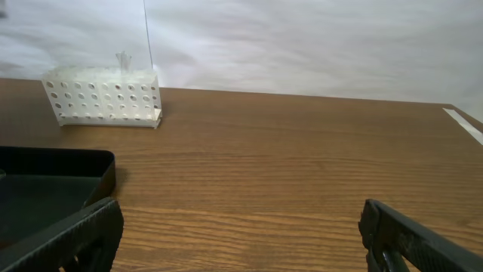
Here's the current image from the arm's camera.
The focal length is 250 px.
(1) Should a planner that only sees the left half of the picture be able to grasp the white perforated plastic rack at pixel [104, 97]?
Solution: yes
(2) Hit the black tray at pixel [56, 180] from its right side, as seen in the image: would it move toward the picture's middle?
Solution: no
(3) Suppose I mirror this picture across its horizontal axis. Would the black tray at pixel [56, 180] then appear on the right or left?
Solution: left
